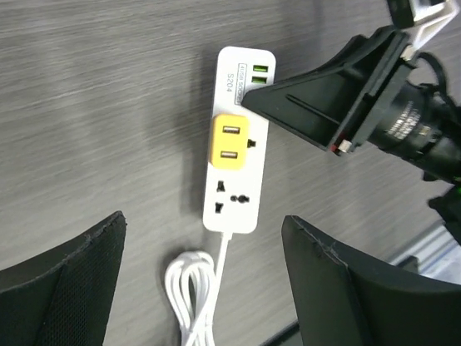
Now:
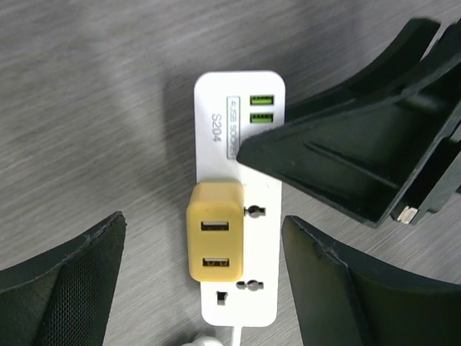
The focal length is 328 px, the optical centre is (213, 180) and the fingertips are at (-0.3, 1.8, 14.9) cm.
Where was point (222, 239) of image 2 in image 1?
[235, 139]
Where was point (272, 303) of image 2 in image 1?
[254, 213]
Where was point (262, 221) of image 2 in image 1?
[252, 151]
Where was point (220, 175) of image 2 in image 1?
[229, 112]
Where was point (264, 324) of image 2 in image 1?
[247, 231]
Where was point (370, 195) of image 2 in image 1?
[323, 128]
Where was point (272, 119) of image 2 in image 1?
[266, 81]
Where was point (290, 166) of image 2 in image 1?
[276, 110]
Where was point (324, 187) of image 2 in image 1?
[295, 124]
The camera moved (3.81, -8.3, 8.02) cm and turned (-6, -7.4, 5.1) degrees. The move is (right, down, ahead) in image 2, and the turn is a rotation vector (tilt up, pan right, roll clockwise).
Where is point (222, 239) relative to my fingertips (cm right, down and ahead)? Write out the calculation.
Same point in image 1: (235, 139)
Lens distortion: small
With the camera's turn undone = (235, 139) rotated by (6, 7.4, -5.1) degrees = (274, 99)
Shift in y = 99 − 239 = -140 px
Pixels from centre = 99 − 180 = -81 px
Depth = (focal length × move down − pixels from centre × move ahead) / shift = (328 × (-8.3) − (-81) × 8.02) / (-140) = (-2722.4 − (-649.62)) / (-140) = -2072.78 / (-140) = 14.8 cm
Right of the camera = (x − centre x) × depth / focal length = (222 − 213) × 14.8 / 328 = 0.4 cm
Down from the camera = (y − centre y) × depth / focal length = (239 − 180) × 14.8 / 328 = 2.7 cm
Offset = (right, down, depth) − fingertips = (0.4, 2.7, 14.8) − (-0.3, 1.8, 14.9) = (0.7, 0.9, -0.1) cm
Would the fingertips close on that exact spot? yes
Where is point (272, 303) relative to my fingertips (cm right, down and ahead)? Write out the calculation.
Same point in image 1: (254, 213)
Lens distortion: small
With the camera's turn undone = (254, 213) rotated by (6, 7.4, -5.1) degrees = (299, 173)
Shift in y = 173 − 303 = -130 px
Pixels from centre = 173 − 180 = -7 px
Depth = (focal length × move down − pixels from centre × move ahead) / shift = (328 × (-8.3) − (-7) × 8.02) / (-130) = (-2722.4 − (-56.14)) / (-130) = -2666.26 / (-130) = 20.5 cm
Right of the camera = (x − centre x) × depth / focal length = (272 − 213) × 20.5 / 328 = 3.7 cm
Down from the camera = (y − centre y) × depth / focal length = (303 − 180) × 20.5 / 328 = 7.7 cm
Offset = (right, down, depth) − fingertips = (3.7, 7.7, 20.5) − (-0.3, 1.8, 14.9) = (4.0, 5.9, 5.6) cm
Would the fingertips close on that exact spot? no
